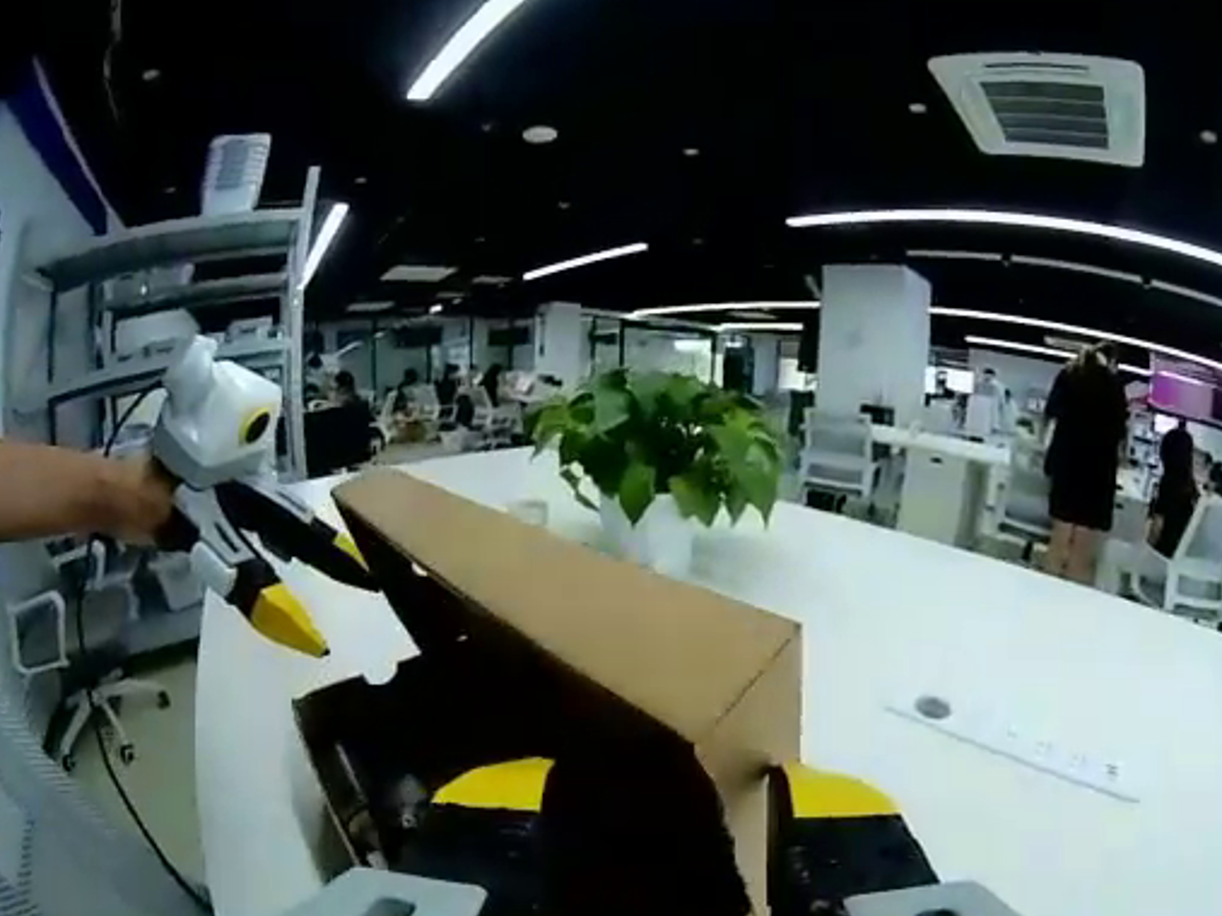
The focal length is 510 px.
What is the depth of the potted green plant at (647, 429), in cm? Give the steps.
Physical size ≈ 24.8 cm
Edges: (609, 372), (710, 524)
Size in the image = √((710 - 609)² + (524 - 372)²) = 182 px
Distance = focal length · physical size / size in the image = 510 · 24.8 / 182 = 69.5 cm
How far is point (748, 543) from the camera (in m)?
0.92
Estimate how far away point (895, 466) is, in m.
3.22
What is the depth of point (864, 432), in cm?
304.7
